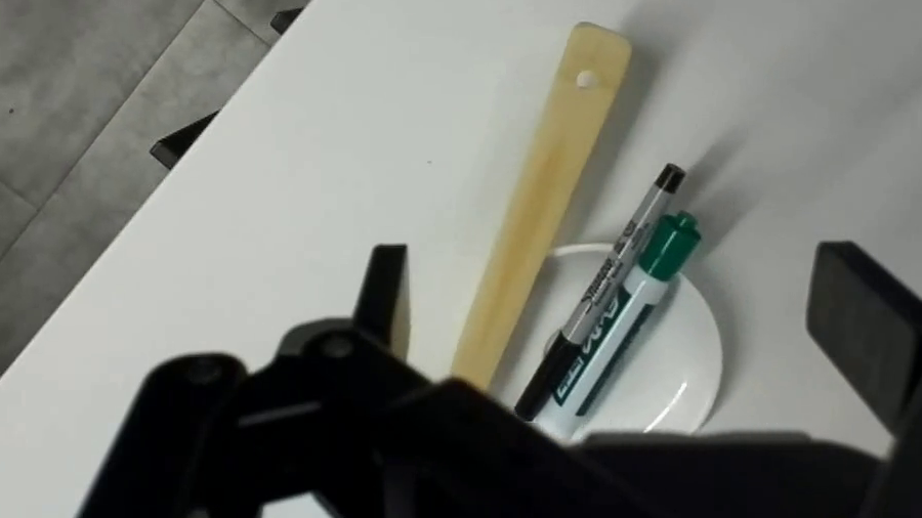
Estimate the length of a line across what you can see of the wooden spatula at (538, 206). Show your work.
Physical size ≈ 2.2 cm
Edges: (512, 197), (563, 216)
Size in pixels = √((563 − 512)² + (216 − 197)²) = 54 px
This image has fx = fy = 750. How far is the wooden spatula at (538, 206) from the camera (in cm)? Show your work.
Depth = focal length × physical size ÷ size in pixels = 750 × 2.2 ÷ 54 = 30.6 cm
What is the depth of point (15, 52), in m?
1.187
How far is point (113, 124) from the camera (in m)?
1.221
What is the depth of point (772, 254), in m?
0.344
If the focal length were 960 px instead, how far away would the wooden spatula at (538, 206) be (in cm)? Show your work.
Depth = focal length × physical size ÷ size in pixels = 960 × 2.2 ÷ 54 = 39.1 cm
